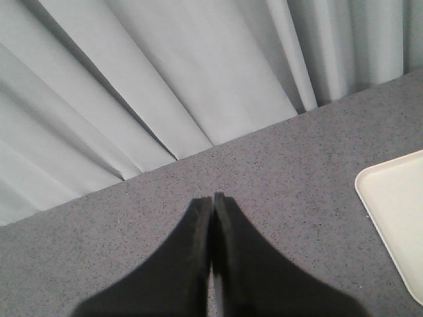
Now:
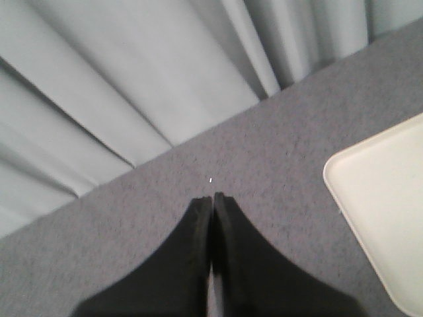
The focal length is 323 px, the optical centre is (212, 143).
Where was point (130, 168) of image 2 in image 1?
[174, 160]
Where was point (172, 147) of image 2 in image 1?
[213, 146]
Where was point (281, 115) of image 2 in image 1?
[318, 129]
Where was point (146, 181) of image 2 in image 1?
[188, 173]
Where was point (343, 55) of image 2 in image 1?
[379, 81]
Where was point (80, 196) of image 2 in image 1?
[126, 179]
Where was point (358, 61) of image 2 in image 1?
[393, 88]
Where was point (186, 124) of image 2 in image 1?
[229, 126]
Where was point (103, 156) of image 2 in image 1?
[154, 146]
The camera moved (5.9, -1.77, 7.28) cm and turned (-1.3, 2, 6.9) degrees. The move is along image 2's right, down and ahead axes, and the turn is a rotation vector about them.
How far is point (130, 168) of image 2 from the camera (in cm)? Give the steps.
In image 1: (174, 160)
Lens distortion: small
Corrected for the turn = (174, 160) rotated by (1.3, -2, -6.9) degrees = (164, 158)
Parallax in x = 164 − 130 = 34 px
Pixels from centre = 164 − 212 = -48 px
Depth = (focal length × move right − pixels from centre × move ahead) / parallax = (323 × 5.9 − (-48) × 7.28) / 34 = (1905.7 − (-349.44)) / 34 = 2255.14 / 34 = 66.3 cm
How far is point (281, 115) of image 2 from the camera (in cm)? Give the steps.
In image 1: (318, 129)
Lens distortion: small
Corrected for the turn = (318, 129) rotated by (1.3, -2, -6.9) degrees = (303, 110)
Parallax in x = 303 − 281 = 22 px
Pixels from centre = 303 − 212 = 91 px
Depth = (focal length × move right − pixels from centre × move ahead) / parallax = (323 × 5.9 − 91 × 7.28) / 22 = (1905.7 − 662.48) / 22 = 1243.22 / 22 = 56.5 cm
